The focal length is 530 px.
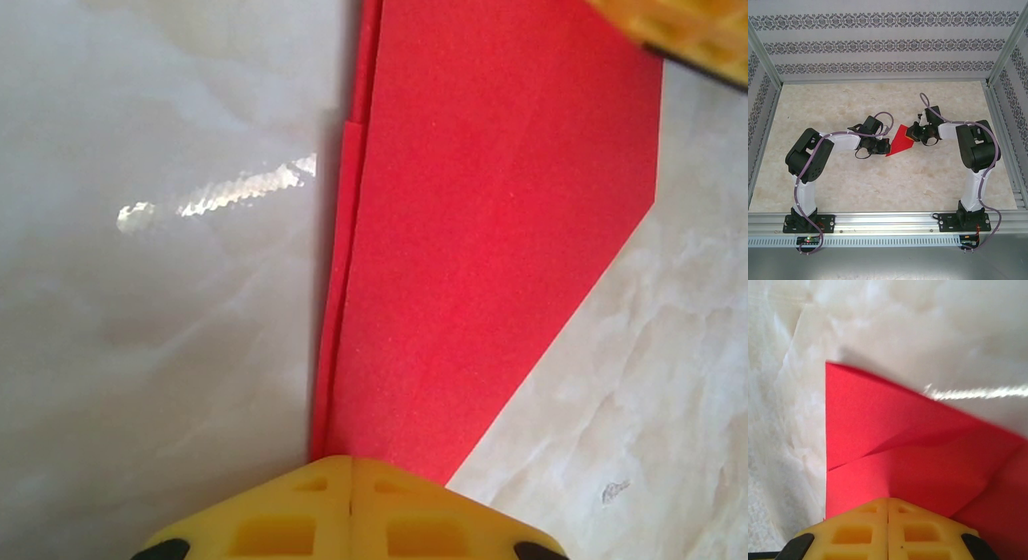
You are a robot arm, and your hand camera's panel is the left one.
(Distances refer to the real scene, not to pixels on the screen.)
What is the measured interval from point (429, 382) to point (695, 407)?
0.391 feet

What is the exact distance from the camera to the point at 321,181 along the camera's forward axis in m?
0.084

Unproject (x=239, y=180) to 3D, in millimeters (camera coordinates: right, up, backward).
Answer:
(-20, 15, -76)

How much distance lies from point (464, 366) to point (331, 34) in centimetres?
6.7

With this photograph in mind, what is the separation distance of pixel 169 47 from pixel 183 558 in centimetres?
6.4

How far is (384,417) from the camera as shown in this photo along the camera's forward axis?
0.097 meters

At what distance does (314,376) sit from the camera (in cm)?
8.8

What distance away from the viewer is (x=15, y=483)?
2.50 inches

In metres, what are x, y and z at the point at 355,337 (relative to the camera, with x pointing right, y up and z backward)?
(-0.003, -0.010, -0.091)

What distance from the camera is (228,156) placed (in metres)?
0.075

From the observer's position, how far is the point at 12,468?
0.063 m

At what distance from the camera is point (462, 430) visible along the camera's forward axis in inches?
4.37

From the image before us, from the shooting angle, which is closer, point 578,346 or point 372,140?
point 372,140

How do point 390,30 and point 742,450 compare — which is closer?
point 390,30

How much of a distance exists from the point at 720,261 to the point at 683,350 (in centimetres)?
3.3

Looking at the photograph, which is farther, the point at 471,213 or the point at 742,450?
the point at 742,450

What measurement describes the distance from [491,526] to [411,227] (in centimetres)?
5.1

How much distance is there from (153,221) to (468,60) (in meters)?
0.065

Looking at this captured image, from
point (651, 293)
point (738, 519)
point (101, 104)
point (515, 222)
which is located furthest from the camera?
point (738, 519)

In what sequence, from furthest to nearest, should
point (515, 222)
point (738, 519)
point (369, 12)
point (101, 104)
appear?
1. point (738, 519)
2. point (515, 222)
3. point (369, 12)
4. point (101, 104)

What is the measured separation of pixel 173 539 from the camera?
62 millimetres

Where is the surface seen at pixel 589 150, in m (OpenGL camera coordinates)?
(0.050, 0.030, -0.125)

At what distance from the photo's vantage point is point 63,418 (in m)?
0.066
